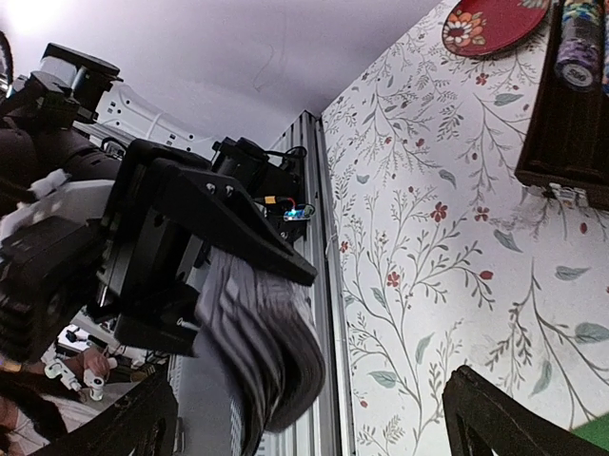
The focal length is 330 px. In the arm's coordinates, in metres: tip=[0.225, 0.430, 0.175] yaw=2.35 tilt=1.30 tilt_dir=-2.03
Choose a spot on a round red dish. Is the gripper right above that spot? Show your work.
Round red dish: at (481, 28)
Spot straight below the gripper: (310, 391)
Gap right in the picture ≈ 0.163 m
Gap up in the picture ≈ 0.364 m
Picture right, in the arm's axes = (cos(yaw), sin(yaw)) = (cos(2.35), sin(2.35)) = (-0.703, 0.711)
Picture up, in the arm's axes = (-sin(yaw), cos(yaw)) = (-0.711, -0.703)
Move = gap right * picture right + gap up * picture up = 0.163 * (-0.703, 0.711) + 0.364 * (-0.711, -0.703) = (-0.373, -0.140) m
New position = tip + move = (0.225, 0.430) + (-0.373, -0.140) = (-0.148, 0.290) m
Length of the move = sqrt((-0.373)^2 + (-0.140)^2) = 0.398 m
Lined up (within 0.02 m)? 0.398 >= 0.02, so no
